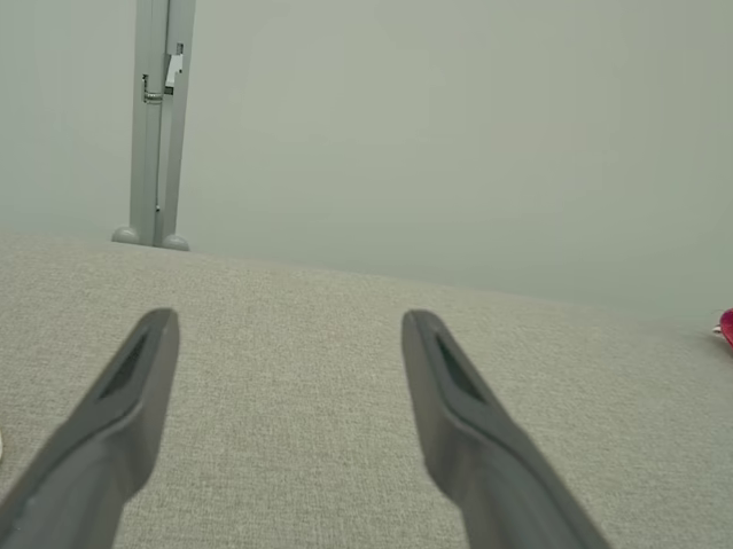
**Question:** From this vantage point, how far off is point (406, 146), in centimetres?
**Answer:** 71.6 cm

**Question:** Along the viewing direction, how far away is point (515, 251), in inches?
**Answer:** 31.5 in

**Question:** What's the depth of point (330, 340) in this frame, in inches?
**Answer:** 14.0 in

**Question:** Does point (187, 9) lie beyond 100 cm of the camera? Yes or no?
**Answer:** No

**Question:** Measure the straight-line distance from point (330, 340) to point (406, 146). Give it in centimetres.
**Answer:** 41.8 cm

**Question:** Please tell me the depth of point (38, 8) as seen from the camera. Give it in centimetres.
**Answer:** 57.4 cm

